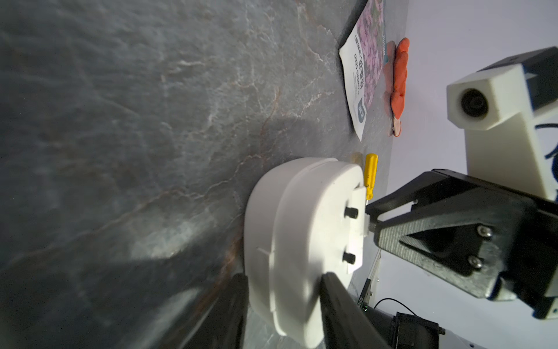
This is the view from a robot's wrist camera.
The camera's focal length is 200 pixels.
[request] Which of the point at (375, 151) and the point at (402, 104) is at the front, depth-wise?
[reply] point at (375, 151)
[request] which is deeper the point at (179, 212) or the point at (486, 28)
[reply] point at (486, 28)
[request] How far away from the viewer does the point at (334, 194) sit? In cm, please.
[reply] 9.4
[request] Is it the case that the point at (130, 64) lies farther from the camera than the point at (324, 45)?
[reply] no
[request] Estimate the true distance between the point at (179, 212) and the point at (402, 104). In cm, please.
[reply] 55.3
